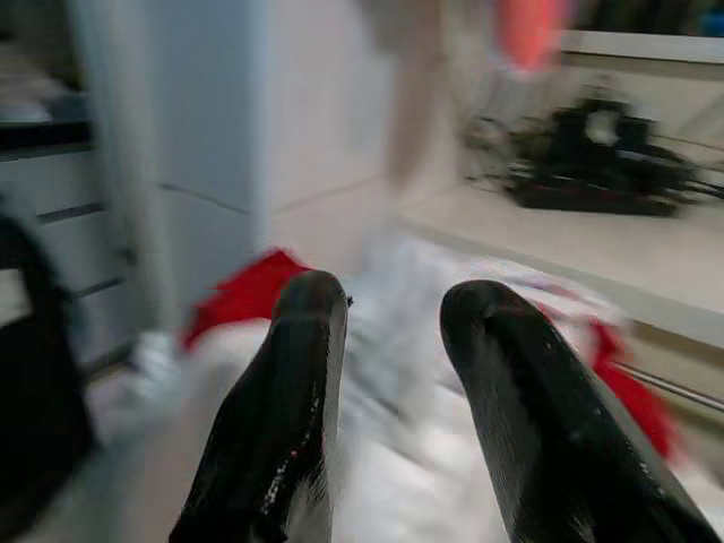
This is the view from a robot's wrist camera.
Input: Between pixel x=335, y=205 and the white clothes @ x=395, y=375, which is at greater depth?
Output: pixel x=335, y=205
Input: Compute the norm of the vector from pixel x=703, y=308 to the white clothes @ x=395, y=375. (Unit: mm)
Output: 360 millimetres
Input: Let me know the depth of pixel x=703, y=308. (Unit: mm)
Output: 398 millimetres
